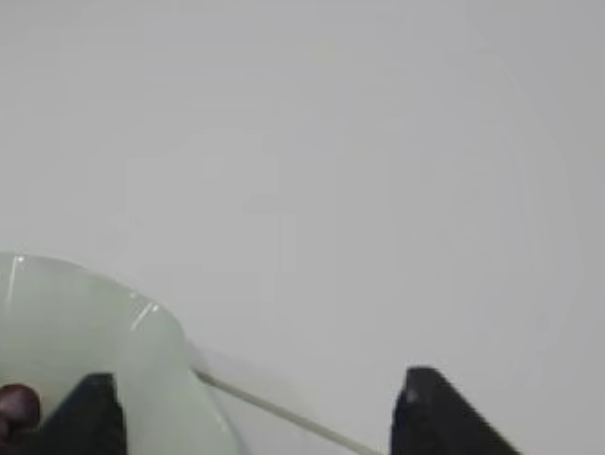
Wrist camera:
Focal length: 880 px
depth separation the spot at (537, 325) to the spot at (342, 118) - 15.4 cm
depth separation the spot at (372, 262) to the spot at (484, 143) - 9.1 cm
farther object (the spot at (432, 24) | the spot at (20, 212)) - The spot at (432, 24)
